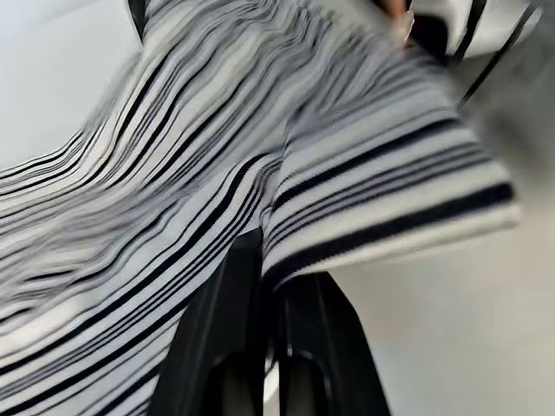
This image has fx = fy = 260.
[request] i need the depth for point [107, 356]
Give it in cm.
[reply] Around 10.1 cm
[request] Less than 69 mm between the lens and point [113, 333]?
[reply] No
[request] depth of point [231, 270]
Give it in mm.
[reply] Around 64 mm
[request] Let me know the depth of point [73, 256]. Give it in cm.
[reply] Around 14.7 cm
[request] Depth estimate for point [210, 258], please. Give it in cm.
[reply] Around 10.9 cm
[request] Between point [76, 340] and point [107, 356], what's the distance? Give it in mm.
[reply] Around 22 mm
